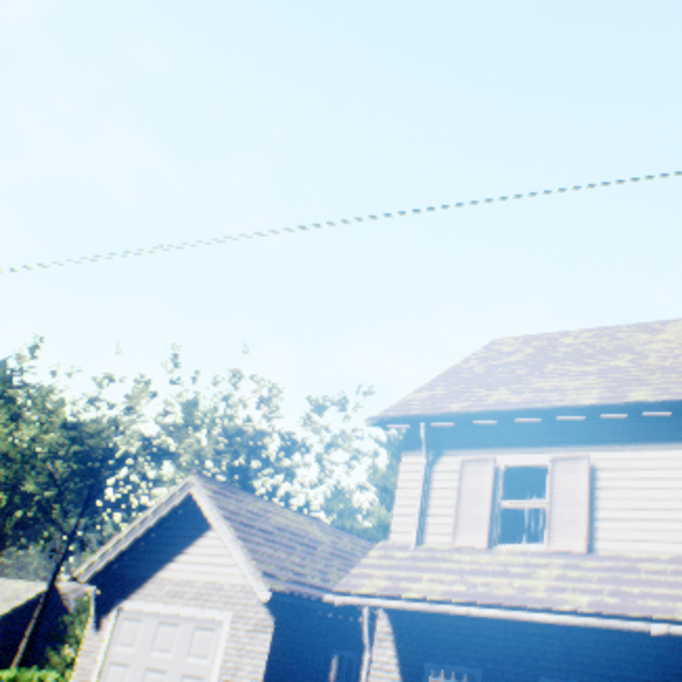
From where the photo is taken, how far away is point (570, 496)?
10.7 meters

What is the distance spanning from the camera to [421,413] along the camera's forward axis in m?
13.0

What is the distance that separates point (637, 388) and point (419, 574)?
5026mm

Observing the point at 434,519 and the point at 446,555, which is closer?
the point at 446,555

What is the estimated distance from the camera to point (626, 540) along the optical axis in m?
9.99

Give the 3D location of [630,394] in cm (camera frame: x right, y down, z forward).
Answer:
(510, 95, 1106)

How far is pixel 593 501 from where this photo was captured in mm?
10573

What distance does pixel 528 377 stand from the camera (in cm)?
1388

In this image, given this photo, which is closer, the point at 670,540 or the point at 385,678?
the point at 670,540

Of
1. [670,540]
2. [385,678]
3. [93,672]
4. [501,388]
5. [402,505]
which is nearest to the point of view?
[670,540]

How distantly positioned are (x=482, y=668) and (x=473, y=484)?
3.04 m

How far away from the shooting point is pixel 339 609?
14077 mm

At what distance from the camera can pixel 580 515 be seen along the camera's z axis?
10469 mm

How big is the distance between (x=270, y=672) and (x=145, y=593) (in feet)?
12.9

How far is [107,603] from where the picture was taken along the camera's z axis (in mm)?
15873

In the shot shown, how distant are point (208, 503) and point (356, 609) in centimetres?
407

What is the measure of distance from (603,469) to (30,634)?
35277 mm

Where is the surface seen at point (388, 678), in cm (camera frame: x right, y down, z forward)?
(87, 581, 1127)

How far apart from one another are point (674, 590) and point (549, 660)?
240cm

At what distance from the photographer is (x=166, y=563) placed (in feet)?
50.6

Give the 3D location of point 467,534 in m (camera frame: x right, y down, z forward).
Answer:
(2.29, 3.43, 11.47)

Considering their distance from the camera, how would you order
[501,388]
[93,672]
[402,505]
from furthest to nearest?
1. [93,672]
2. [501,388]
3. [402,505]

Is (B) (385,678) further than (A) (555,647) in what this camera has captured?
Yes
